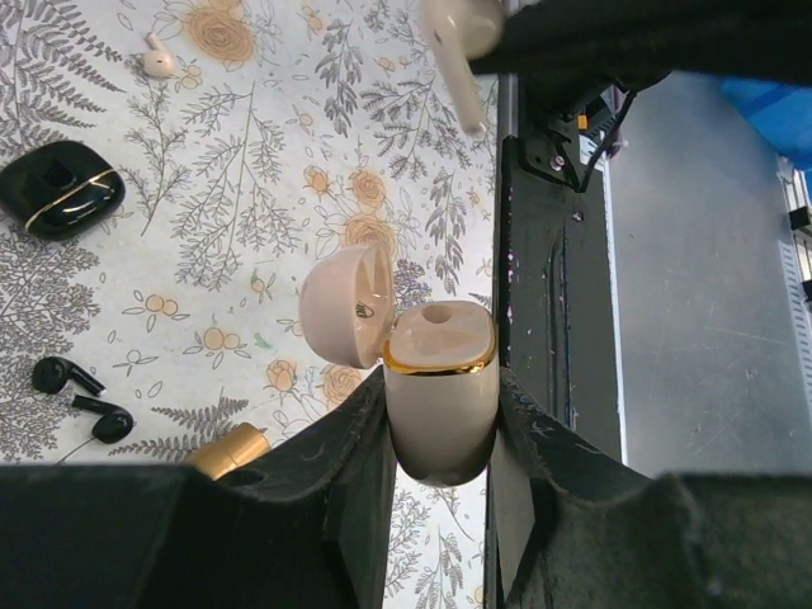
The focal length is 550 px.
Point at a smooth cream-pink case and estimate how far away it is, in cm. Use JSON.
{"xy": [438, 362], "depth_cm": 9.9}
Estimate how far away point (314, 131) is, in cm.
39.0
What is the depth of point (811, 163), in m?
0.829
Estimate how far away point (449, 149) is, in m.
0.456
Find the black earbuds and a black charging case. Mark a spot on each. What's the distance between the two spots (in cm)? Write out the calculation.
Black earbuds: pixel (55, 374), depth: about 26.0 cm
Black charging case: pixel (57, 190), depth: about 27.1 cm
Gap in the image plane: about 9.1 cm
Depth gap = 27.1 - 26.0 = 1.1 cm
Distance = sqrt(gap in the image plane^2 + depth gap^2) = sqrt(9.1^2 + 1.1^2) = 9.2 cm
